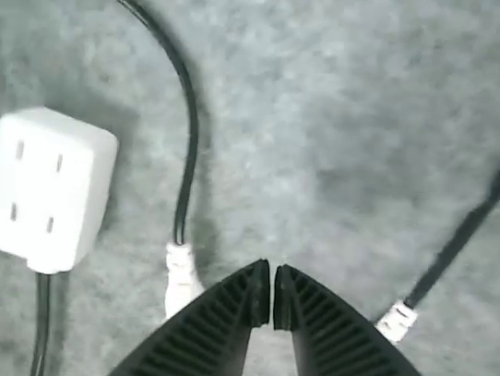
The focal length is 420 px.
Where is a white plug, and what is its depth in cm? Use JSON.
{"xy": [56, 157], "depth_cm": 13.8}
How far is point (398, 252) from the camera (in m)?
0.168
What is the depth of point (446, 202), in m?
0.161
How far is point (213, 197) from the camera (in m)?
0.164
